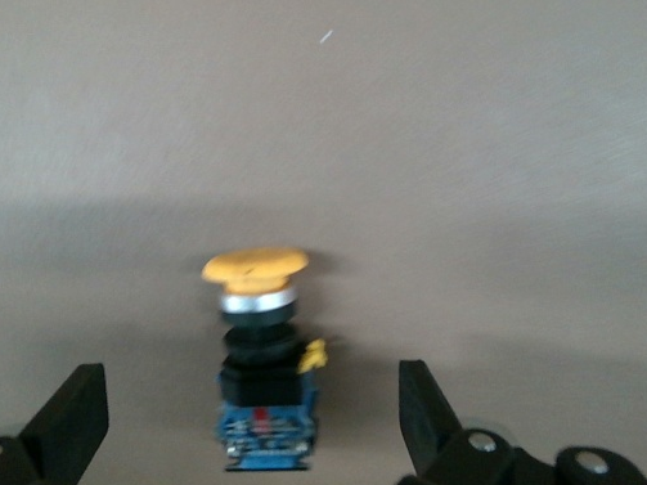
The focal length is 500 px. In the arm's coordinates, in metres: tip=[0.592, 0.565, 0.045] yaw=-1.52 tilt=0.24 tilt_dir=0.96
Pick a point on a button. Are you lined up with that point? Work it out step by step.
Button: pixel (257, 359)
Going straight down, the gripper lands at: (268, 348)
Offset right in the picture: about -0.004 m
Offset up in the picture: about -0.004 m
Picture right, in the arm's axes = (cos(yaw), sin(yaw)) = (cos(-1.52), sin(-1.52)) = (0.051, -0.999)
Picture up, in the arm's axes = (-sin(yaw), cos(yaw)) = (0.999, 0.051)
Move = offset right * picture right + offset up * picture up = -0.004 * (0.051, -0.999) + (-0.004) * (0.999, 0.051) = (-0.004, 0.004) m
Target = tip + move = (0.592, 0.565) + (-0.004, 0.004) = (0.588, 0.569) m
Length of the move = sqrt((-0.004)^2 + 0.004^2) = 0.006 m
Lined up (within 0.02 m)? 0.006 < 0.02, so yes
